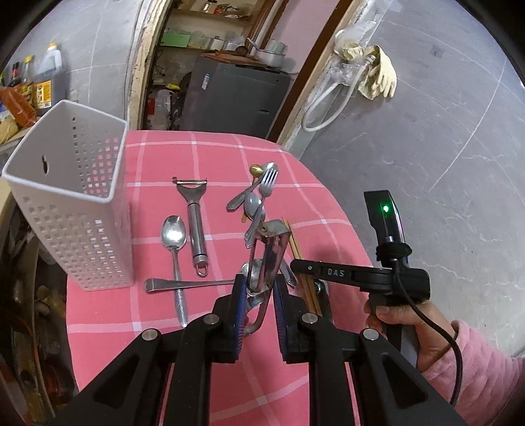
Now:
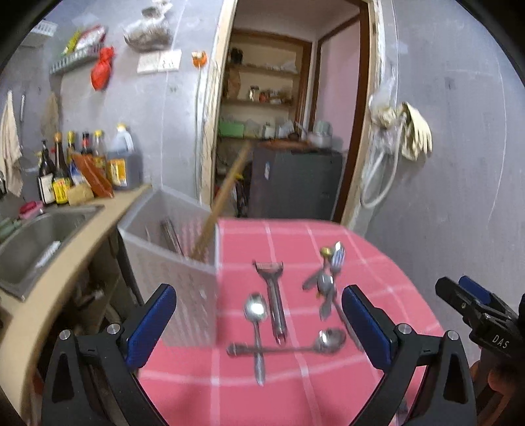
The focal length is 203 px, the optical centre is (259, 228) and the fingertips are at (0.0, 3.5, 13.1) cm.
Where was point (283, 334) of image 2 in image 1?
[203, 264]
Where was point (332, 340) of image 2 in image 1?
[256, 274]
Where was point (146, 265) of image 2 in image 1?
[35, 208]
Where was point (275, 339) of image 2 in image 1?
[196, 270]
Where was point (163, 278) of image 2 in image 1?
[53, 218]
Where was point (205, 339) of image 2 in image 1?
[118, 276]
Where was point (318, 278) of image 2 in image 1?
[246, 198]
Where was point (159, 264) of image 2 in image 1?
[48, 204]
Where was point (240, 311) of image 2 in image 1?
[157, 239]
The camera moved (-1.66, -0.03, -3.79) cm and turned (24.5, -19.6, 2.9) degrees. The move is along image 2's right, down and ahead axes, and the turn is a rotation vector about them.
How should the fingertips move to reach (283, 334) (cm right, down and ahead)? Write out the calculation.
In image 1: (203, 264)
Lens distortion: too large to triangulate
Estimated depth: about 23.9 cm
Right of the camera: about 3.1 cm
Down from the camera: about 13.9 cm
From the fingertips = (right, down, depth) - fingertips = (3.1, 13.9, 23.9) - (0.0, 3.5, 13.1) = (3.1, 10.4, 10.8) cm
Between the fingers? no
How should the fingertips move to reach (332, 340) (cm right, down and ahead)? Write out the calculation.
In image 1: (256, 274)
Lens distortion: too large to triangulate
Estimated depth: about 22.9 cm
Right of the camera: about 9.7 cm
Down from the camera: about 15.1 cm
From the fingertips = (right, down, depth) - fingertips = (9.7, 15.1, 22.9) - (0.0, 3.5, 13.1) = (9.7, 11.6, 9.8) cm
Between the fingers? no
